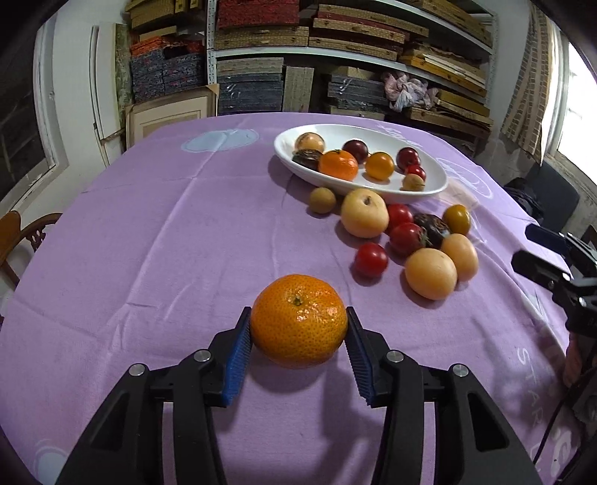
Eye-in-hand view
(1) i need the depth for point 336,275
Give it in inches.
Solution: Depth: 7.0 inches.
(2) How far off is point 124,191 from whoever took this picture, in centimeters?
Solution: Looks like 26.5 centimeters.
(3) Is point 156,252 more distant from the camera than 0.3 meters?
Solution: No
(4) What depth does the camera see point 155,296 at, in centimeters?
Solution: Estimated at 15.3 centimeters.
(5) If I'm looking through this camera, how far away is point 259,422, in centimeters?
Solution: 10.1 centimeters, roughly.
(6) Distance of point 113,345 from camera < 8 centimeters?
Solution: No
